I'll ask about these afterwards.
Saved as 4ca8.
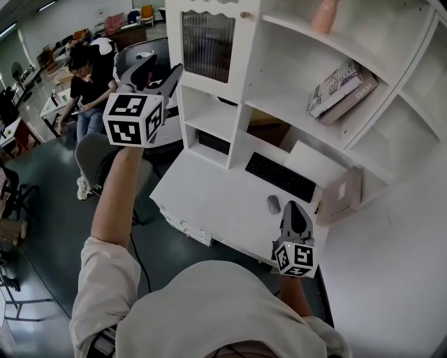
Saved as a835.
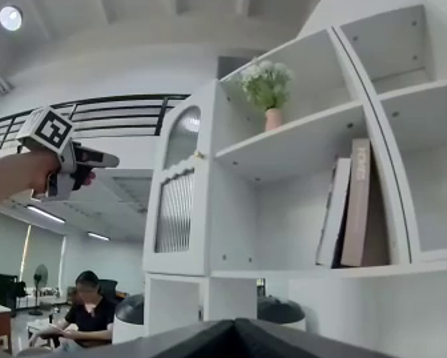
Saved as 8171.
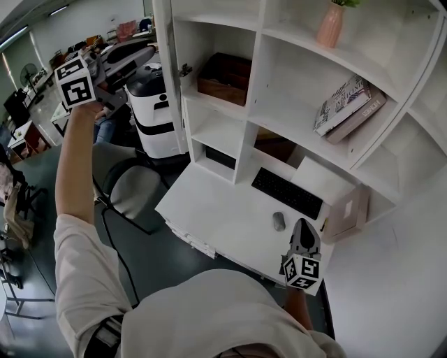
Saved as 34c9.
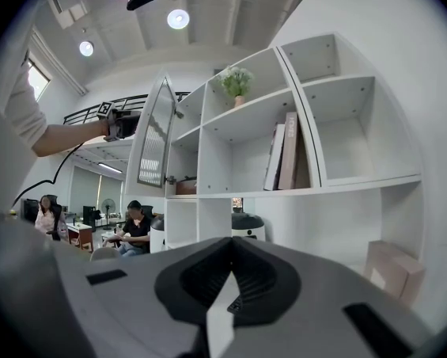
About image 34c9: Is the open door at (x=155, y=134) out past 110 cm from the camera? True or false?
False.

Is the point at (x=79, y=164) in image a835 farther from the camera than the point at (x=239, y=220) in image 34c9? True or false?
False.

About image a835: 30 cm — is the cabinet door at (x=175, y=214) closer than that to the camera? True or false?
False.

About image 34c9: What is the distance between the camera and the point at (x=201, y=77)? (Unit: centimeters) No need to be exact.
273

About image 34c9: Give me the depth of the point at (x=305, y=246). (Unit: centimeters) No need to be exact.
72

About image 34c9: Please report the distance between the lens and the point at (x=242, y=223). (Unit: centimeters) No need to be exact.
122

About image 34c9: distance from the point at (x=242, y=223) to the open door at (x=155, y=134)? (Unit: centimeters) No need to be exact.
111

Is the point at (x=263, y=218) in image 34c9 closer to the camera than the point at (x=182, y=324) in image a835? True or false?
False.

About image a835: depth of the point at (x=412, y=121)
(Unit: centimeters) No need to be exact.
35

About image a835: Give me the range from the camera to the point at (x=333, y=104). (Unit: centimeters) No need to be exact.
64

